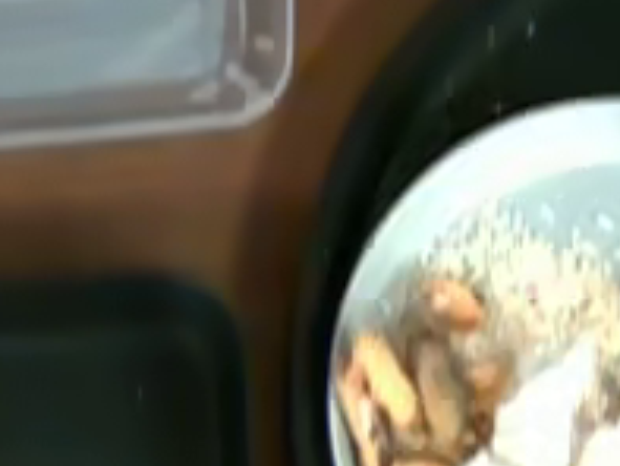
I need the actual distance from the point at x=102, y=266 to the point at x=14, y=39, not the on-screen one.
Roughly 81 mm
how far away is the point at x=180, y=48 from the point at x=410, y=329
Roughly 109 mm
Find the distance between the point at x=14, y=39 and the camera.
Roughly 277 mm
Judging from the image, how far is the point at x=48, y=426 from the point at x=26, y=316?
Roughly 35 mm
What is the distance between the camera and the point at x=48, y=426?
Roughly 310 mm
